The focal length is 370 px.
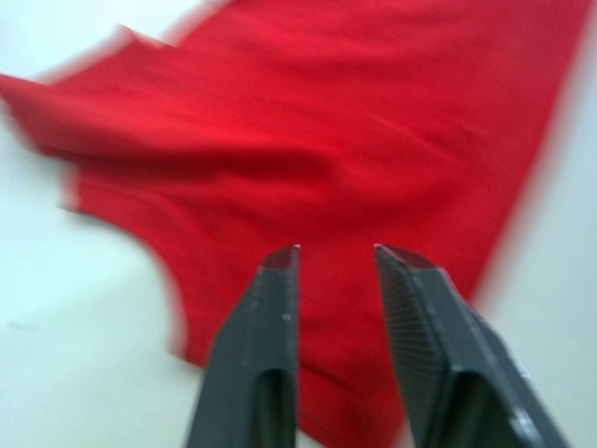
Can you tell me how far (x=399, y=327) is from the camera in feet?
0.253

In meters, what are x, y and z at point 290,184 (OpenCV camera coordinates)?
(-0.004, -0.020, 0.185)

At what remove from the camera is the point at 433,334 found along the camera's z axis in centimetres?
6.3

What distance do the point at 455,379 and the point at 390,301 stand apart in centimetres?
2.8

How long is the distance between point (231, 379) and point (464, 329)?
40 mm

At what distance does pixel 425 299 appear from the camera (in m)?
0.067

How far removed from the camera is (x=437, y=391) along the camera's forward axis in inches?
2.39

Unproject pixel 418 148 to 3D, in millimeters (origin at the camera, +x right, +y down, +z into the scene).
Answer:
(65, -40, 196)

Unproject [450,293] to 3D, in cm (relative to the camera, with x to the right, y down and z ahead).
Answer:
(2.9, 1.3, 6.9)

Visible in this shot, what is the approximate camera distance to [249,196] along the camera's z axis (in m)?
0.184

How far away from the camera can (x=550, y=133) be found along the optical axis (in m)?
0.201

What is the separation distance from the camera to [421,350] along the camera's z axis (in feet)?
0.216

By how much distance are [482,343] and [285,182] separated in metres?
0.136

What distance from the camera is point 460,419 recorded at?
0.201 ft

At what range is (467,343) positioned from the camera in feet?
0.199
